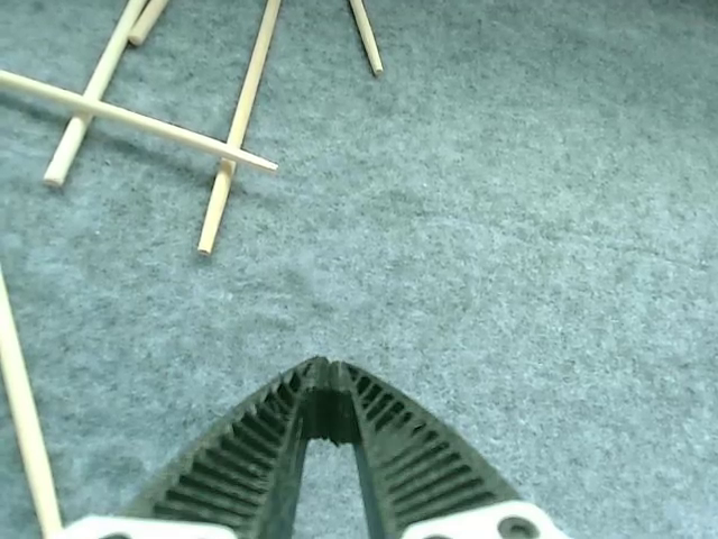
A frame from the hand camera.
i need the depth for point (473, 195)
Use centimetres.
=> 22.9 centimetres
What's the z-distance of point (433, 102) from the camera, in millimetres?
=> 247 millimetres
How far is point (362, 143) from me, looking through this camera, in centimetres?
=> 22.7 centimetres
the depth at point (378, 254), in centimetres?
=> 20.5 centimetres
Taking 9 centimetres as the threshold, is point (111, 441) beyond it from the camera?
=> yes
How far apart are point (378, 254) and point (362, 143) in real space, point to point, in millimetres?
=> 55 millimetres
